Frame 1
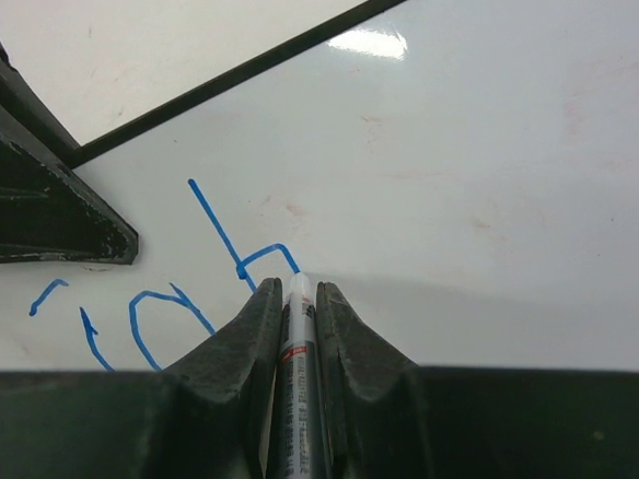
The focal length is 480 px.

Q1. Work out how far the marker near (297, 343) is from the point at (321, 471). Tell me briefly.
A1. That's roughly 1.4 inches.

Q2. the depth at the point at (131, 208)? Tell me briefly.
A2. Roughly 7.0 inches.

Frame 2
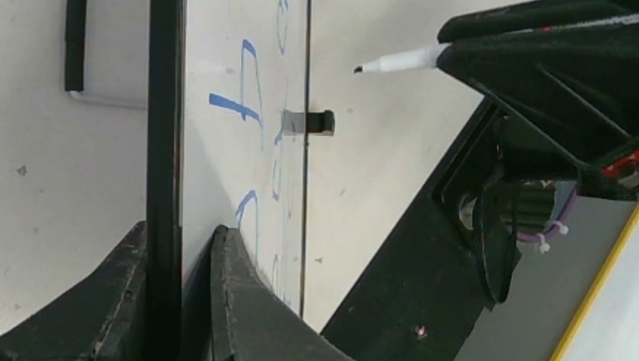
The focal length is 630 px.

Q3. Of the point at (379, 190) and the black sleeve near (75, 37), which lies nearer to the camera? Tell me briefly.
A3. Looks like the black sleeve near (75, 37).

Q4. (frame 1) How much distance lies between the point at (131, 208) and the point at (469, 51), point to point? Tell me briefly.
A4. I get 5.4 inches.

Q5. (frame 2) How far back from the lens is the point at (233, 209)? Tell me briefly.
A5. The point at (233, 209) sits about 6.3 inches away.

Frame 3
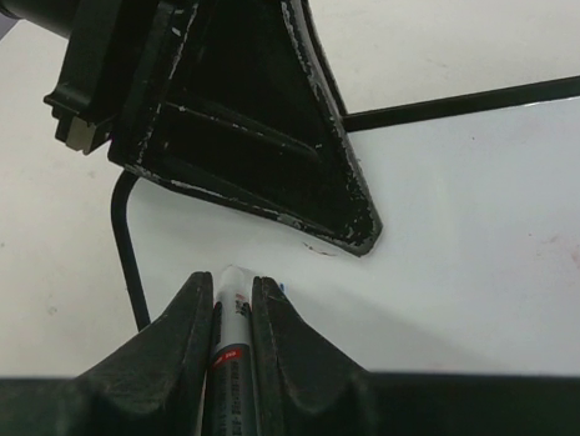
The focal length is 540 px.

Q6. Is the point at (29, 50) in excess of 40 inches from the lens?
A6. No.

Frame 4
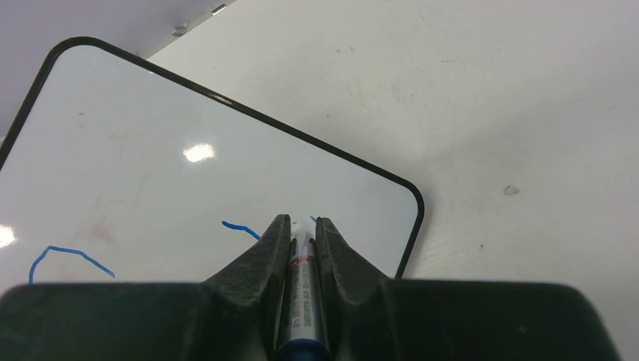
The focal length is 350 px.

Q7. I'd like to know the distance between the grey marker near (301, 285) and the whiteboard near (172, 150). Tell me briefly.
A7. Estimated: 7.2 inches.

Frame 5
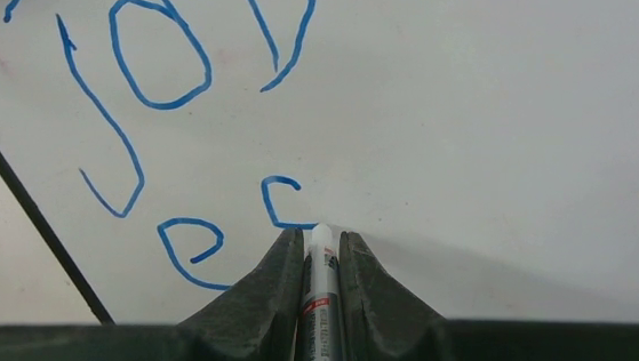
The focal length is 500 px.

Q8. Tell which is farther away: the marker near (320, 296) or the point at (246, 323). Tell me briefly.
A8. The marker near (320, 296) is further away.

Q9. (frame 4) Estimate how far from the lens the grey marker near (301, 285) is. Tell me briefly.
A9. I'd estimate 3.8 inches.

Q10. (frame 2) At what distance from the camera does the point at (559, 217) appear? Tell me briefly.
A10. The depth is 25.5 inches.

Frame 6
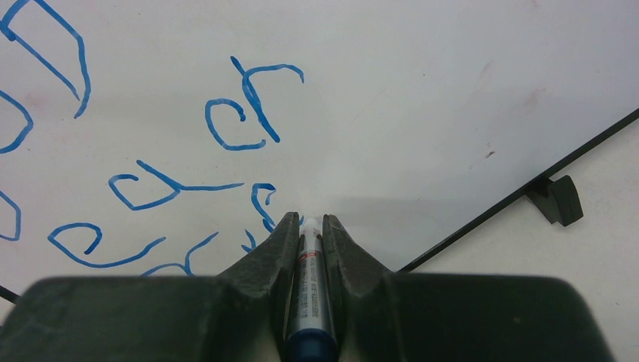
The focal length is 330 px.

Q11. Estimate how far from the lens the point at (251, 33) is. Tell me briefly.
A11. Approximately 5.6 inches.

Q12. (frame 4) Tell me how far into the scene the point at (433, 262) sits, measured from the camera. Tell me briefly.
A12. The camera is 11.9 inches from the point at (433, 262).

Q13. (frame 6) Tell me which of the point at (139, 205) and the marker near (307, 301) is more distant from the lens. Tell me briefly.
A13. The point at (139, 205), by depth.

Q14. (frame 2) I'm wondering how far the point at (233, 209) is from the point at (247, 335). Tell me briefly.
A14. I'd say 3.0 inches.

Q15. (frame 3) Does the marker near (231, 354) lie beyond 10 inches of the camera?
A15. No.

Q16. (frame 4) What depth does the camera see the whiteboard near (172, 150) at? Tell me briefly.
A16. Its depth is about 9.5 inches.

